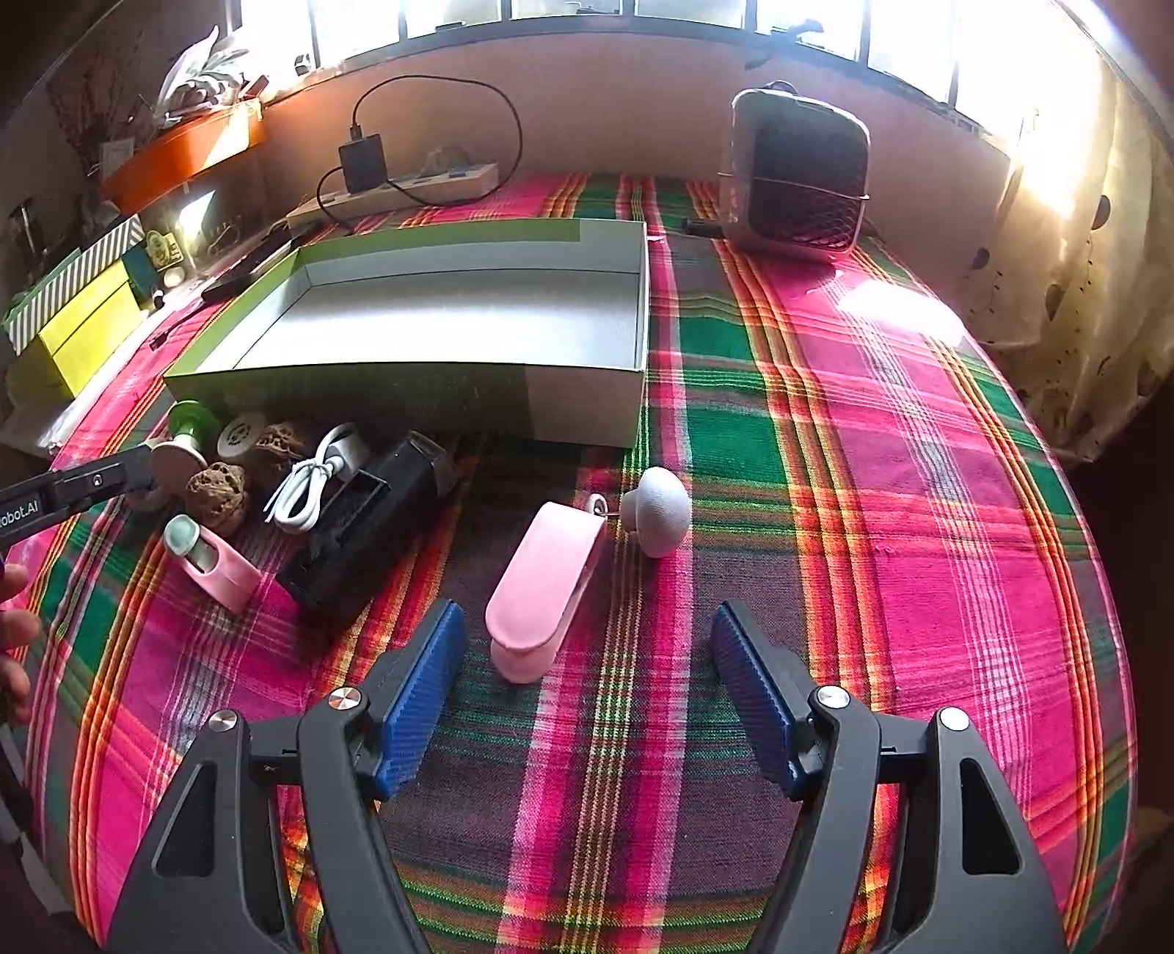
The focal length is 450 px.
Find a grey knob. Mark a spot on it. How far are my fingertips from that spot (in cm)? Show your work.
Where the fingertips would meet: at (587, 616), depth ≈ 12.9 cm
Grey knob: at (661, 511), depth ≈ 12.0 cm
Ahead = object depth - fingertip depth = 12.0 - 12.9 = -0.9 cm
Right of the fingertips ≈ 2.0 cm
Down from the fingertips ≈ -3.1 cm
Straight-line distance = sqrt(ahead^2 + right^2 + down^2) = sqrt((-0.9)^2 + 2.0^2 + (-3.1)^2) = 3.8 cm
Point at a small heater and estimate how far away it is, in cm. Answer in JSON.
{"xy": [797, 177], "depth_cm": 22.7}
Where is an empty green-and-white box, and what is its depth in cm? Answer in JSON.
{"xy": [412, 397], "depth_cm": 15.1}
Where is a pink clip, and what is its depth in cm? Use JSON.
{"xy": [547, 580], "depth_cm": 10.7}
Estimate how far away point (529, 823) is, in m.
0.09
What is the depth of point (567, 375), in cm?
13.8
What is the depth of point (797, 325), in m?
0.22
